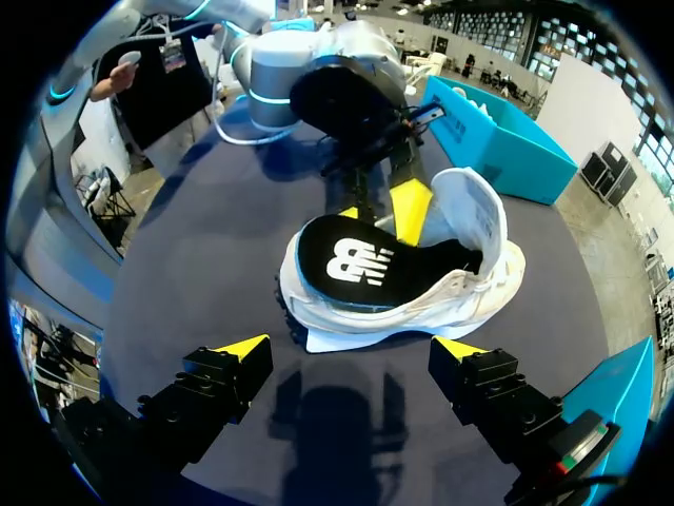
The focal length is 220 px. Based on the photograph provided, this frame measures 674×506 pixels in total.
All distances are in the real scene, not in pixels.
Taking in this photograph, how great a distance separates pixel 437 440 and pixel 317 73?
13.77 inches

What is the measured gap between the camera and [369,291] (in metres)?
0.14

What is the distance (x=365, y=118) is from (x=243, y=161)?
31.9 cm

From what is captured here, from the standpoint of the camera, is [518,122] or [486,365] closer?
[486,365]

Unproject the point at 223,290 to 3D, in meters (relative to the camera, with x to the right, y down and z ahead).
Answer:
(-0.157, 0.038, 0.237)

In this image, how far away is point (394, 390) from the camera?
0.635ft

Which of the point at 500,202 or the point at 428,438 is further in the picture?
the point at 428,438

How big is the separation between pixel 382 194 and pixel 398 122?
188 millimetres

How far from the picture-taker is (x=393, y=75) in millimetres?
180

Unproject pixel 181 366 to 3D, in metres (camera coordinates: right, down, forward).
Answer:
(-0.200, 0.126, 0.181)

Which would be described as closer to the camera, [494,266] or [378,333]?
[494,266]

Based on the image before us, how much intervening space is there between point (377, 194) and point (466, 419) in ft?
1.03

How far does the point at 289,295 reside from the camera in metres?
0.15

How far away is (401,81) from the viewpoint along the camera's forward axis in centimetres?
19.1

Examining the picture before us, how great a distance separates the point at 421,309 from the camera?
151 millimetres

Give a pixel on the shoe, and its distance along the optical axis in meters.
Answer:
(463,286), 0.149 meters

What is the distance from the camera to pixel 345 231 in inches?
5.33

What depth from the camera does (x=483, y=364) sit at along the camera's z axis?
7.8cm
